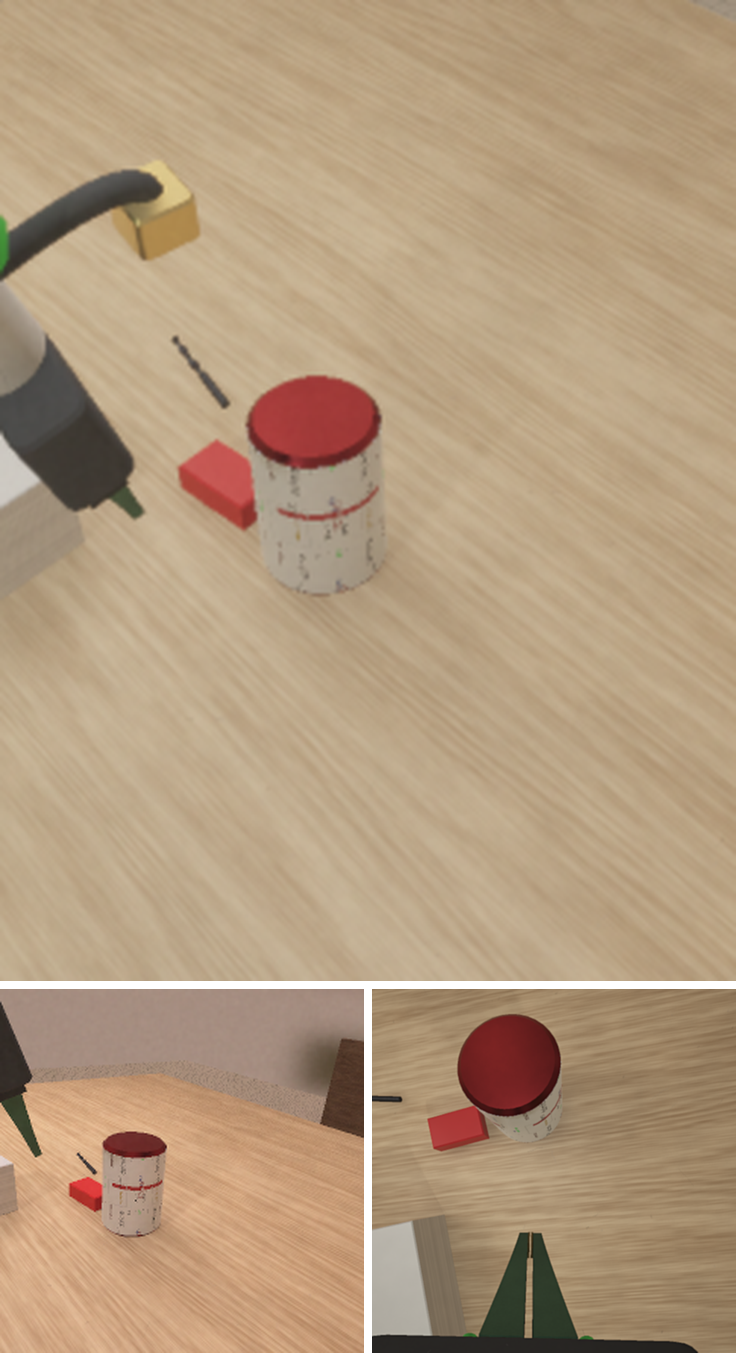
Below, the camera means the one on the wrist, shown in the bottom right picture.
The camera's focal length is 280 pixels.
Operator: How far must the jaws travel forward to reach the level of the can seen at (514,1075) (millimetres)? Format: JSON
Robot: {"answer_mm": 48}
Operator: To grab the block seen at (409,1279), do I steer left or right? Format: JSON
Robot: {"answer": "left"}
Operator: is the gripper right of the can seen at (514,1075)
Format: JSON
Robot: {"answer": true}
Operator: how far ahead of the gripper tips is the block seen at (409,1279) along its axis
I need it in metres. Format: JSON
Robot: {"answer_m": 0.047}
